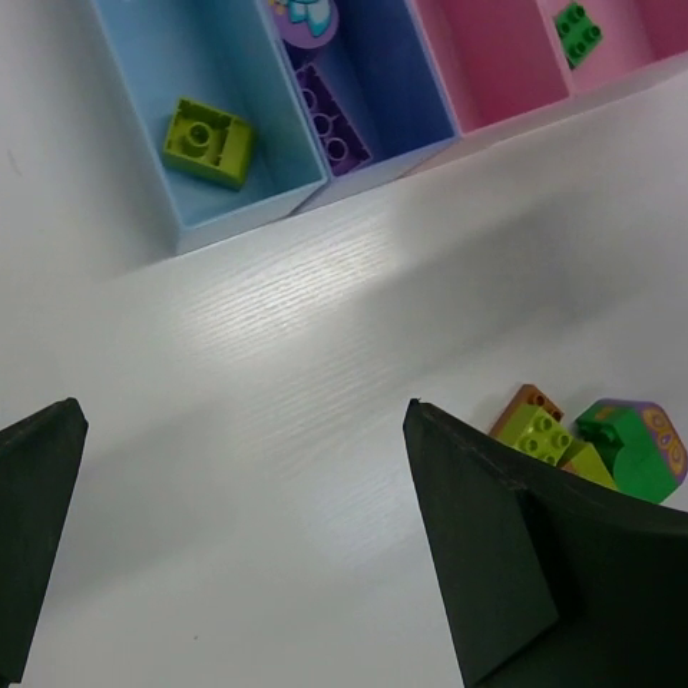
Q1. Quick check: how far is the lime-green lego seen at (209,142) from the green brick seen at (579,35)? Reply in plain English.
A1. I get 10.1 inches.

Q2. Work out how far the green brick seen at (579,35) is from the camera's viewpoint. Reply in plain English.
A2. The depth is 14.1 inches.

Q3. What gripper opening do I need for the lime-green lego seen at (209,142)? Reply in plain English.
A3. Around 1.8 inches across.

